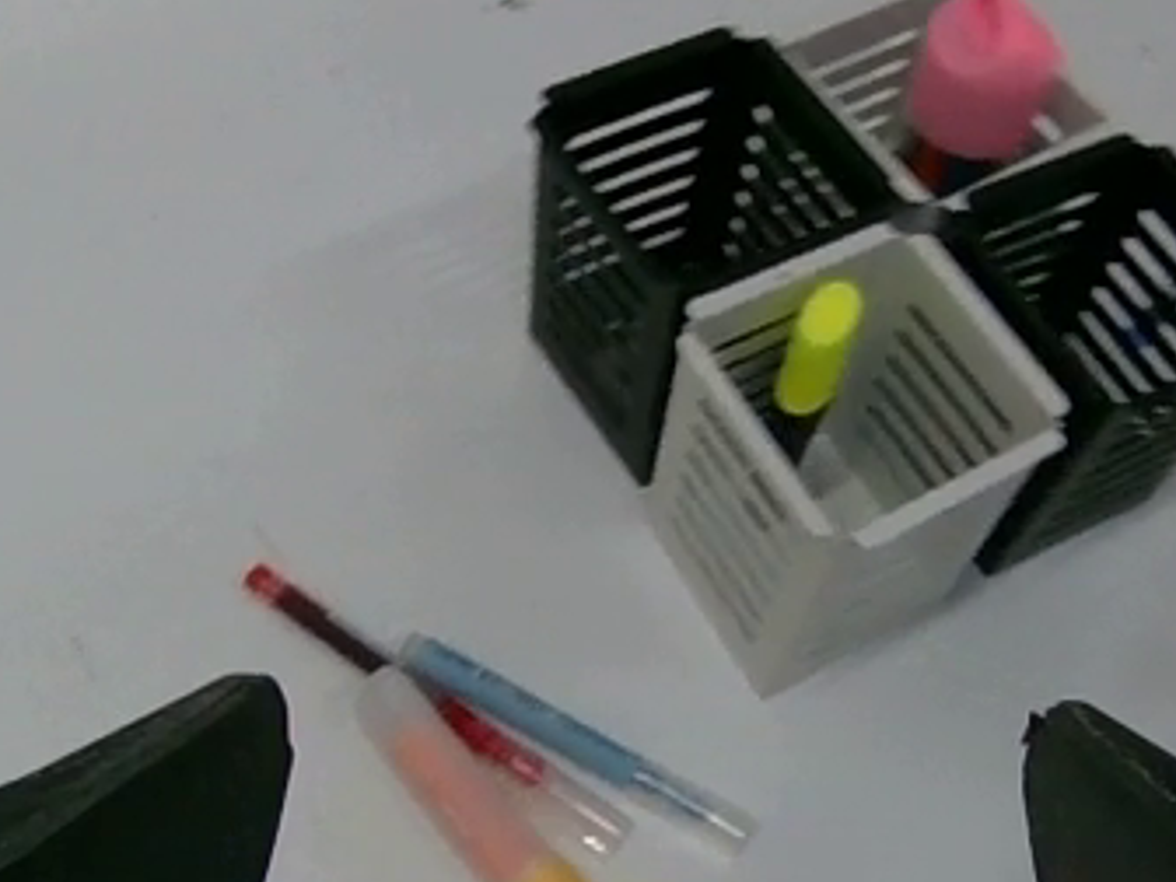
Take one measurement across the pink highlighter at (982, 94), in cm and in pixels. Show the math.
Real span ≈ 4.0 cm
Endpoints: (914, 63), (1035, 118)
Span in pixels = √((1035 − 914)² + (118 − 63)²) = 133 px
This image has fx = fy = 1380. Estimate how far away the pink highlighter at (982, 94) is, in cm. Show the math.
Distance = focal length × real span / span in pixels = 1380 × 4.0 / 133 = 41.5 cm
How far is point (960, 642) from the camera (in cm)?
45.5
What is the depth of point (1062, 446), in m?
0.37
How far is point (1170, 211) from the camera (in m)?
0.43
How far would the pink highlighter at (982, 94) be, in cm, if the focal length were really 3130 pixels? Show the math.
Distance = focal length × real span / span in pixels = 3130 × 4.0 / 133 = 94.1 cm
